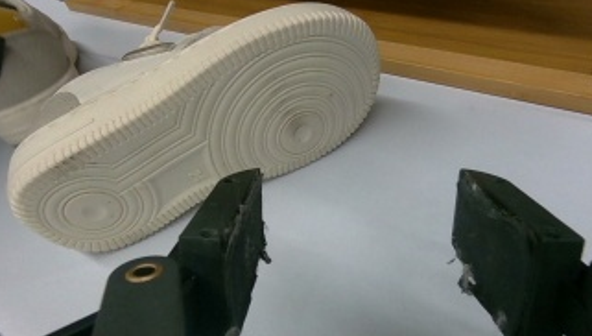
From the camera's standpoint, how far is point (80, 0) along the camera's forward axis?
1.300 ft

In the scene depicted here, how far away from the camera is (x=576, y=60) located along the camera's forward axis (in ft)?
0.694

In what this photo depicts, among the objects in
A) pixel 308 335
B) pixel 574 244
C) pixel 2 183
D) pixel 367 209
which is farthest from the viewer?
pixel 2 183

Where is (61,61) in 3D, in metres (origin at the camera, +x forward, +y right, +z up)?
(0.257, -0.144, 0.065)

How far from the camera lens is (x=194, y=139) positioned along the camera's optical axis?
16.6cm

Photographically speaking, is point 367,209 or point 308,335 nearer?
point 308,335

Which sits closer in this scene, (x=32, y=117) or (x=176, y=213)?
(x=176, y=213)

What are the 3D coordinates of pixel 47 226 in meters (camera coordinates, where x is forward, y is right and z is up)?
(0.165, -0.098, -0.023)

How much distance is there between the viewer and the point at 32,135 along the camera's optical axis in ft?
0.520

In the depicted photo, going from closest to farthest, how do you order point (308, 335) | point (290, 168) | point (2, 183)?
point (308, 335)
point (290, 168)
point (2, 183)

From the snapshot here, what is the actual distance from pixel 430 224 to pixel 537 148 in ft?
0.222

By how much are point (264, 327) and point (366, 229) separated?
5.6cm

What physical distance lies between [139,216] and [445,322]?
0.429 ft

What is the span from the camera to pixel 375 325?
140mm

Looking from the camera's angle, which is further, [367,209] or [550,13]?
[550,13]

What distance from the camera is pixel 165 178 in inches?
6.76

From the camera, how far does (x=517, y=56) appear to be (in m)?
0.223

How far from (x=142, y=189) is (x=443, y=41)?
195 millimetres

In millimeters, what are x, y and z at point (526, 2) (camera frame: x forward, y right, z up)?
(262, 157, 112)

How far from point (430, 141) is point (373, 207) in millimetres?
50

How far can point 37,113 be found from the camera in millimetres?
247

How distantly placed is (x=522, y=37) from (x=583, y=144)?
0.090 meters

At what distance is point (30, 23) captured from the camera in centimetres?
23.6
